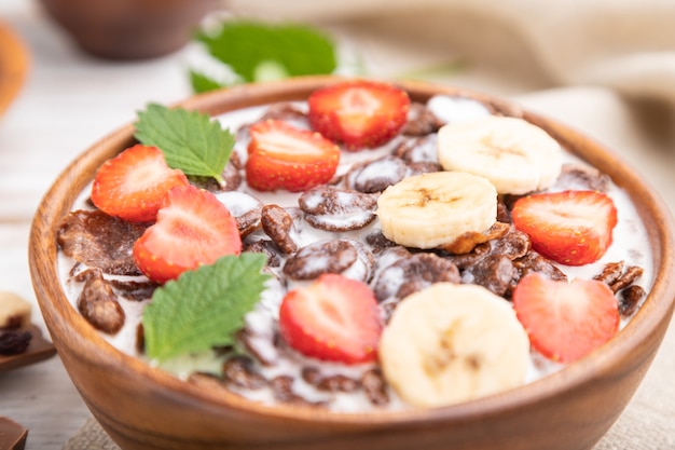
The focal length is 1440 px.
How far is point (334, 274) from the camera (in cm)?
31.1
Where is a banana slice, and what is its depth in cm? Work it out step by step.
Pixel: (453, 345)
Edges: (380, 353), (527, 338)
Size in the image = √((527 - 380)² + (353 - 338)²) = 148 px
Physical size ≈ 3.0 cm
Distance from the camera = focal length · physical size / size in the image = 1440 · 3.0 / 148 = 29.2 cm
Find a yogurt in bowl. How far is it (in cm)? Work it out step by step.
Pixel: (387, 263)
Edges: (72, 302), (642, 225)
Size in the image = √((642 - 72)² + (302 - 225)²) = 575 px
Physical size ≈ 13.0 cm
Distance from the camera = focal length · physical size / size in the image = 1440 · 13.0 / 575 = 32.6 cm
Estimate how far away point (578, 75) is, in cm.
50.2
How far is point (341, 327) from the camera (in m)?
0.30
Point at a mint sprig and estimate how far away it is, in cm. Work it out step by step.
Pixel: (265, 52)
Edges: (191, 71), (334, 49)
Size in the image = √((334 - 191)² + (71 - 49)²) = 145 px
Physical size ≈ 5.3 cm
Distance from the camera = focal length · physical size / size in the image = 1440 · 5.3 / 145 = 52.6 cm
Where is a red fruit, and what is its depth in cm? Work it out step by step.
Pixel: (567, 225)
Edges: (511, 216), (611, 231)
Size in the image = √((611 - 511)² + (231 - 216)²) = 101 px
Physical size ≈ 2.4 cm
Distance from the camera = focal length · physical size / size in the image = 1440 · 2.4 / 101 = 34.2 cm
